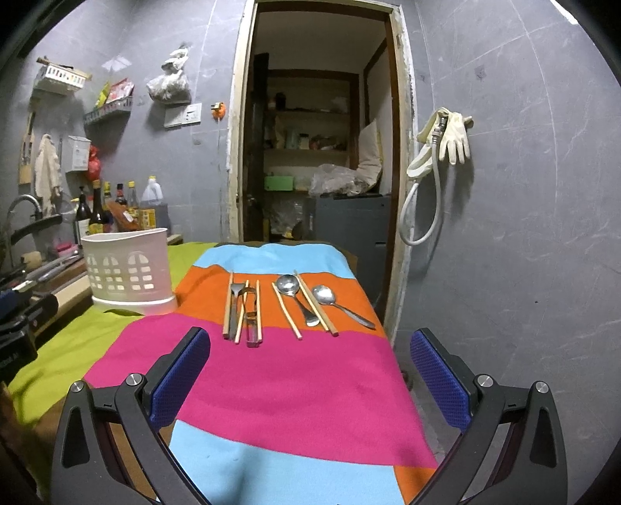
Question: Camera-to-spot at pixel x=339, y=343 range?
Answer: 26.8 centimeters.

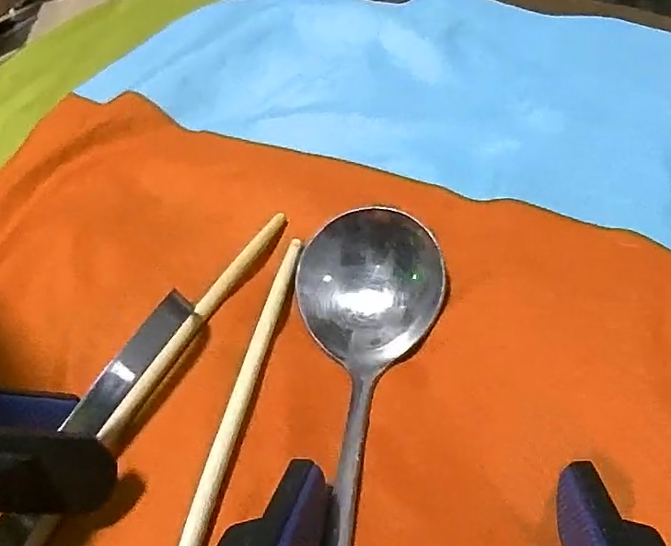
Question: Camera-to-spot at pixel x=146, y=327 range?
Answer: 15.5 centimeters.

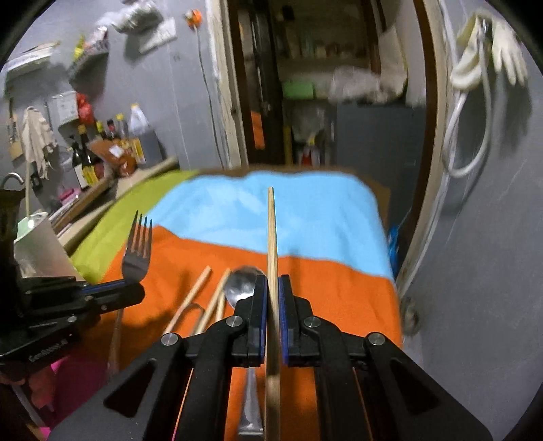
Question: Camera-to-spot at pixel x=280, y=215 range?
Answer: 26.8 centimeters.

